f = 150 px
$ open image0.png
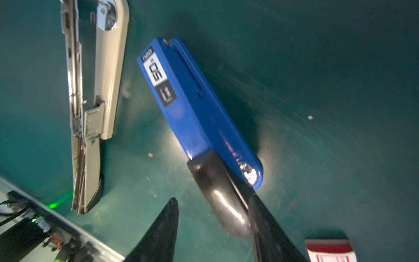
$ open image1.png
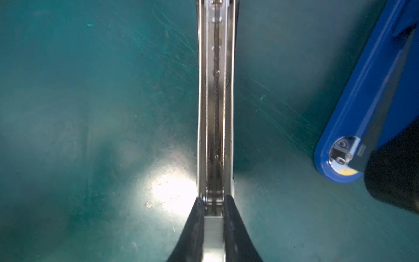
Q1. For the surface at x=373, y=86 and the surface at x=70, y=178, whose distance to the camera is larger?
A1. the surface at x=70, y=178

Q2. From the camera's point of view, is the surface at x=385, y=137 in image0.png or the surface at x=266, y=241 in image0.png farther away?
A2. the surface at x=385, y=137 in image0.png

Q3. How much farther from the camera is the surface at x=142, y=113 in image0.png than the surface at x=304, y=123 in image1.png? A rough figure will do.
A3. 47 mm

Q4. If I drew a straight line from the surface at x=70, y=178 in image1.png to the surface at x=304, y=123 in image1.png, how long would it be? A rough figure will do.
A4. about 204 mm

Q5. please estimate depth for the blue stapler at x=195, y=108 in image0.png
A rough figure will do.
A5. about 102 mm

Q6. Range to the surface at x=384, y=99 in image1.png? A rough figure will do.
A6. about 95 mm

